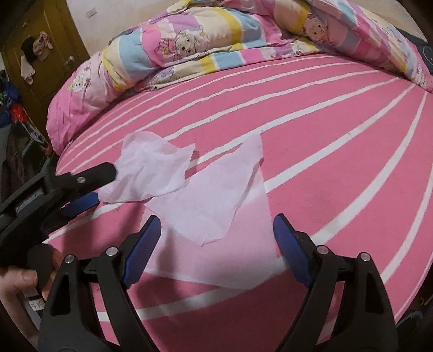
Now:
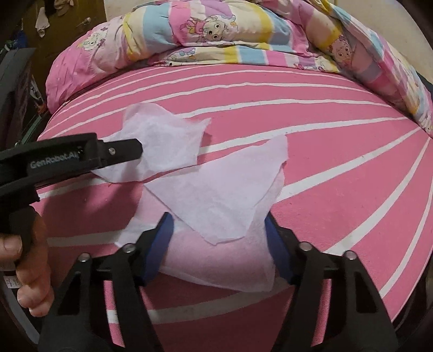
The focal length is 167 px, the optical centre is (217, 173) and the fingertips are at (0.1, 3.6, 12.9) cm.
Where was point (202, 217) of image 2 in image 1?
[189, 223]
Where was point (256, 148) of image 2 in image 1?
[230, 155]
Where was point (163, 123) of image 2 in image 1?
[154, 147]
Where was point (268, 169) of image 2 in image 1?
[241, 173]
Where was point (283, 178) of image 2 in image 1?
[261, 175]
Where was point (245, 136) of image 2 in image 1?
[224, 144]
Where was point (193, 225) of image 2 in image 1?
[182, 231]
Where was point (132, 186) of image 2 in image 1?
[135, 207]
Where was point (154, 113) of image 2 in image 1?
[146, 139]
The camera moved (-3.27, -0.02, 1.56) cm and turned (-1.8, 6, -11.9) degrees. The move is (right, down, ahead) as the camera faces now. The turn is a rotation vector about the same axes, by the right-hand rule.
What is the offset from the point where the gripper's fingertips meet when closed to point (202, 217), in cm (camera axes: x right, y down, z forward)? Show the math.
Match in image 1: (189, 223)
Lens distortion: small
With the camera's turn undone = (189, 223) rotated by (1.8, -6, 11.9) degrees = (162, 210)
Shift in x = 162 − 202 = -40 px
Pixels from centre = 162 − 217 = -55 px
Depth = (focal length × move right − pixels from centre × move ahead) ÷ shift = (167 × (-3.27) − (-55) × 1.56) ÷ (-40) = (-546.09 − (-85.8)) ÷ (-40) = -460.29 ÷ (-40) = 11.5 cm
Right of the camera = (x − centre x) × depth ÷ focal length = (202 − 217) × 11.5 ÷ 167 = -1.0 cm
Down from the camera = (y − centre y) × depth ÷ focal length = (217 − 173) × 11.5 ÷ 167 = 3.0 cm
Offset = (right, down, depth) − fingertips = (-1.0, 3.0, 11.5) − (0.1, 3.6, 12.9) = (-1.1, -0.6, -1.4) cm
Between the fingers? yes
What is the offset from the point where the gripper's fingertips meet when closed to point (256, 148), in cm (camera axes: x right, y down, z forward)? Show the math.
Match in image 1: (230, 155)
Lens distortion: small
With the camera's turn undone = (230, 155) rotated by (1.8, -6, 11.9) degrees = (217, 151)
Shift in x = 217 − 256 = -39 px
Pixels from centre = 217 − 217 = 0 px
Depth = (focal length × move right − pixels from centre × move ahead) ÷ shift = (167 × (-3.27) − 0 × 1.56) ÷ (-39) = (-546.09 − 0) ÷ (-39) = -546.09 ÷ (-39) = 14.0 cm
Right of the camera ≈ 3.4 cm
Down from the camera ≈ -2.2 cm
Offset = (right, down, depth) − fingertips = (3.4, -2.2, 14.0) − (0.1, 3.6, 12.9) = (3.3, -5.8, 1.1) cm
Between the fingers? no
